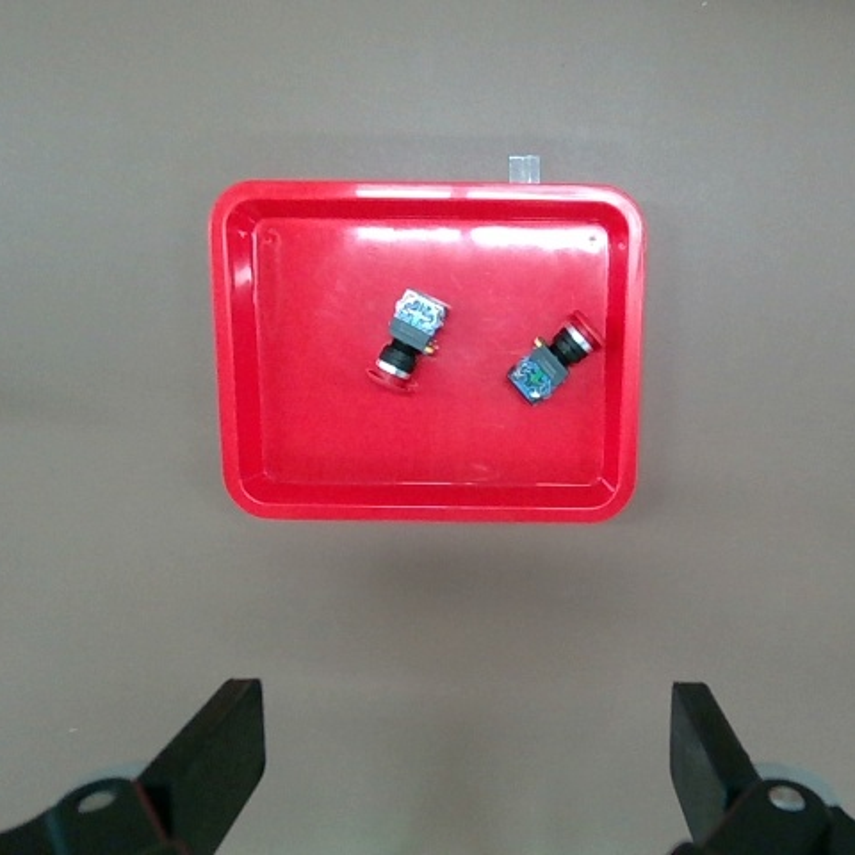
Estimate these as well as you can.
true width of the red tray = 32.9 cm
the red tray range from camera = 55.1 cm
